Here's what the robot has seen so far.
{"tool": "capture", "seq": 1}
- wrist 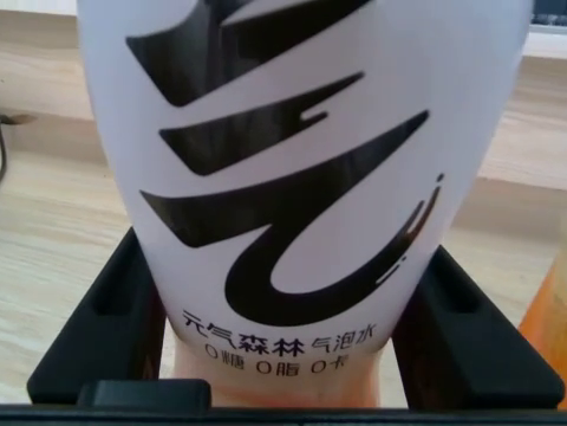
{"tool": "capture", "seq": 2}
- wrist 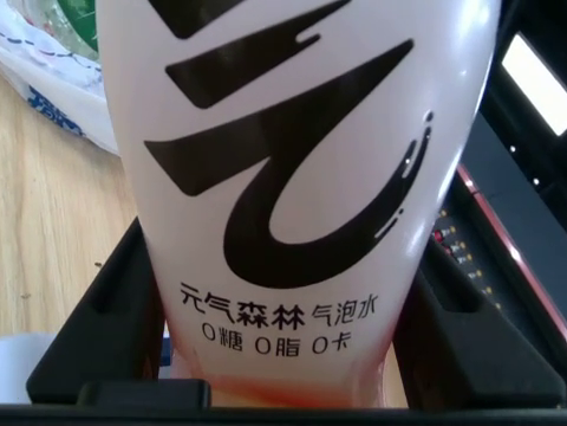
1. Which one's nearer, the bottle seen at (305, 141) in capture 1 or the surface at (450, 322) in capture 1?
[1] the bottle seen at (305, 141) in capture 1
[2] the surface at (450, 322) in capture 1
[1] the bottle seen at (305, 141) in capture 1
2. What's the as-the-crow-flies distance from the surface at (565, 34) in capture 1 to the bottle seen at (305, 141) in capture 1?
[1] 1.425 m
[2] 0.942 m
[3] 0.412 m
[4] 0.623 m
[3] 0.412 m
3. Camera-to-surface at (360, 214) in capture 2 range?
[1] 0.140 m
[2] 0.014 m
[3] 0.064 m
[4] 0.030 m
[3] 0.064 m
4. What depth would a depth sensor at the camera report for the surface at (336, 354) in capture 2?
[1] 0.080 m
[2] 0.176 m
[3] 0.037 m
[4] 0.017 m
[1] 0.080 m
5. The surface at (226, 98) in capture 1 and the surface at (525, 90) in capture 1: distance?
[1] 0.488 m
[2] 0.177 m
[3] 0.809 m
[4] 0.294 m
[1] 0.488 m
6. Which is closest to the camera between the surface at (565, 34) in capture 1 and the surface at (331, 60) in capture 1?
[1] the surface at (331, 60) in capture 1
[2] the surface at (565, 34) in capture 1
[1] the surface at (331, 60) in capture 1
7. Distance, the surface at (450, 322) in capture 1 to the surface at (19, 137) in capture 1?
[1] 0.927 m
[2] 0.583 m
[2] 0.583 m
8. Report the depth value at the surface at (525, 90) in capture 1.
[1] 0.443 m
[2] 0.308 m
[1] 0.443 m
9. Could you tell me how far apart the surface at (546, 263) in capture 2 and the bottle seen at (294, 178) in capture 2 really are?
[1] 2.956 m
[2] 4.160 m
[1] 2.956 m
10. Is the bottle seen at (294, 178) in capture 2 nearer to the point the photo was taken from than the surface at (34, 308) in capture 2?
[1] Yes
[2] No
[1] Yes
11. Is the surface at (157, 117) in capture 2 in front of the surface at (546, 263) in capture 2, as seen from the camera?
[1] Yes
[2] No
[1] Yes
